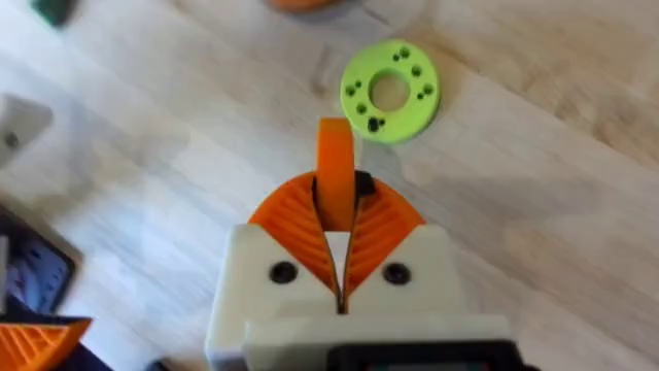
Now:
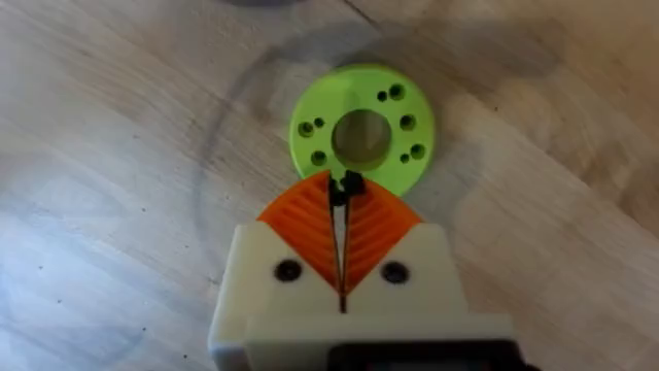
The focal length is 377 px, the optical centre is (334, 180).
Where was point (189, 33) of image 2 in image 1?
[275, 44]
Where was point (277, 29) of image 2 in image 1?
[328, 36]
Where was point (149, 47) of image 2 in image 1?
[251, 55]
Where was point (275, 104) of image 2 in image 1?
[327, 82]
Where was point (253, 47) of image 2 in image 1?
[313, 48]
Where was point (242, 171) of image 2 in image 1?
[306, 129]
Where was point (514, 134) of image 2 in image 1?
[496, 87]
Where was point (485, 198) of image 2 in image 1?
[483, 136]
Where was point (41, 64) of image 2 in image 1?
[188, 71]
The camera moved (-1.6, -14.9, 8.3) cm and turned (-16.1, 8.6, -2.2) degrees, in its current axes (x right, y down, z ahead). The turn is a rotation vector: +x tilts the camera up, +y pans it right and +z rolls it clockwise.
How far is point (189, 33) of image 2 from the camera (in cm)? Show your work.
In image 1: (275, 44)
Lens distortion: small
With the camera's turn undone = (275, 44) rotated by (16.1, -8.6, 2.2) degrees = (208, -106)
Disparity in y = -106 − 33 = -139 px
Pixels from centre = -106 − 180 = -286 px
Depth = (focal length × move down − pixels from centre × move ahead) / disparity = (377 × (-14.9) − (-286) × 8.3) / (-139) = (-5617.3 − (-2373.8)) / (-139) = -3243.5 / (-139) = 23.3 cm
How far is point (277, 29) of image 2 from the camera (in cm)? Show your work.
In image 1: (328, 36)
Lens distortion: small
With the camera's turn undone = (328, 36) rotated by (16.1, -8.6, 2.2) degrees = (273, -109)
Disparity in y = -109 − 29 = -138 px
Pixels from centre = -109 − 180 = -289 px
Depth = (focal length × move down − pixels from centre × move ahead) / disparity = (377 × (-14.9) − (-289) × 8.3) / (-138) = (-5617.3 − (-2398.7)) / (-138) = -3218.6 / (-138) = 23.3 cm
